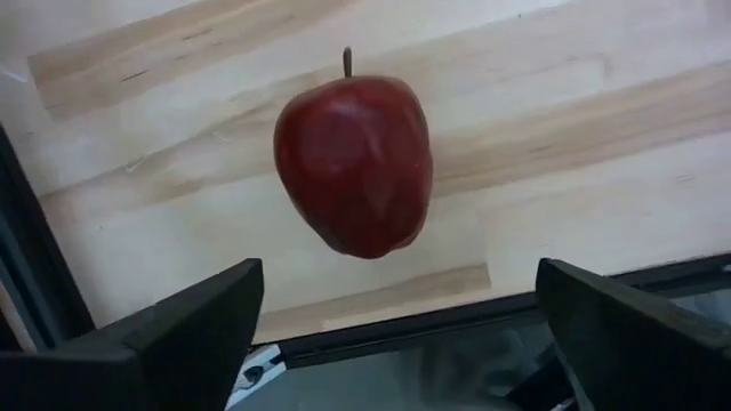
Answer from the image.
(1) How far to the side of the end effector does the dark red apple lie? Roughly is fine.
Solution: Left: 17mm.
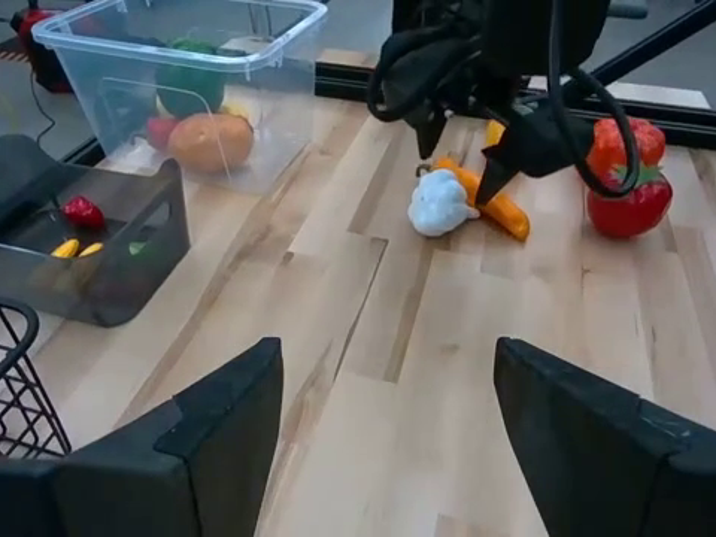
(2) How far to the side of the end effector does the yellow-orange round fruit at pixel x=209, y=157 lie? Roughly is fine.
Solution: Left: 155mm.
